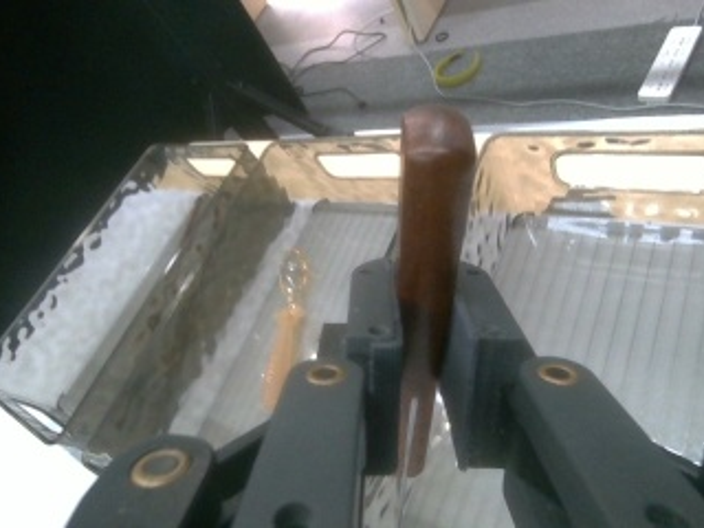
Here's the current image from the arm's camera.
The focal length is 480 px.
> Between the pale wooden utensil at <284, 331> and the handle at <432, 210>, which is further from where the shot was taken?
Comparing the pale wooden utensil at <284, 331> and the handle at <432, 210>, the more distant object is the pale wooden utensil.
> Between point <511, 148> and point <89, 267>, which is further from where the shot was taken?
Comparing point <511, 148> and point <89, 267>, the more distant object is point <89, 267>.
> Between point <170, 291> and point <568, 93>, which is further from where the shot was taken?
Comparing point <170, 291> and point <568, 93>, the more distant object is point <568, 93>.
> Between point <36, 185> and point <590, 177>, which is further from where the shot was taken?
Comparing point <36, 185> and point <590, 177>, the more distant object is point <36, 185>.
> What's the distance to point <353, 265> from the camera position?
Seen from the camera, point <353, 265> lies at a depth of 0.379 m.
> How far do you reckon the handle at <432, 210> is from the pale wooden utensil at <284, 331>?
Between the handle at <432, 210> and the pale wooden utensil at <284, 331>, the distance is 0.301 m.
> Give an estimate of the distance between point <353, 265> and point <590, 177>.
The vector from point <353, 265> to point <590, 177> has a length of 0.181 m.
> Estimate the real-world distance between point <170, 291> and point <36, 185>.
Point <170, 291> and point <36, 185> sit about 1.094 m from each other.
